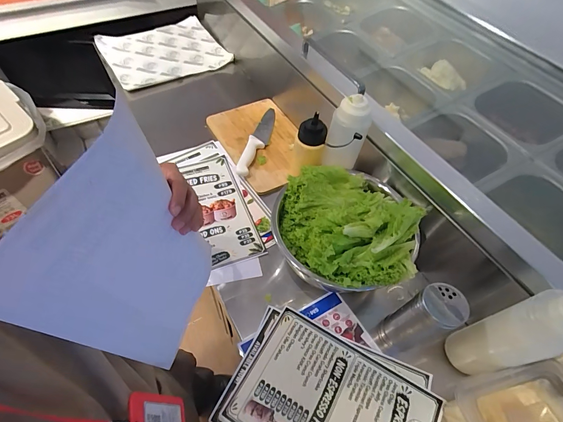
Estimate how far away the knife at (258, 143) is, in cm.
74.9
